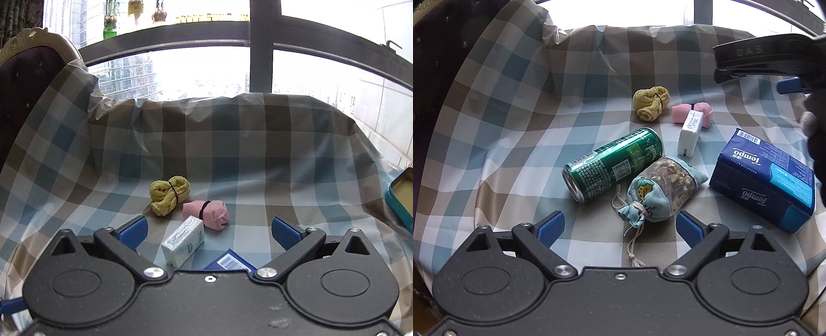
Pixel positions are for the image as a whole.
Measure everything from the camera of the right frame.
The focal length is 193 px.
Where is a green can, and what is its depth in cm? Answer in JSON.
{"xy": [613, 165], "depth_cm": 24.8}
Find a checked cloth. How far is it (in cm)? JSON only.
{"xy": [516, 129], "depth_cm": 42.4}
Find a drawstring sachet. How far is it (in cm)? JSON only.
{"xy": [661, 191], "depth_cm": 21.1}
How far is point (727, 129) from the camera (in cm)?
37.0
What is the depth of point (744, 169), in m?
0.21
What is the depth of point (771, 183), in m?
0.18
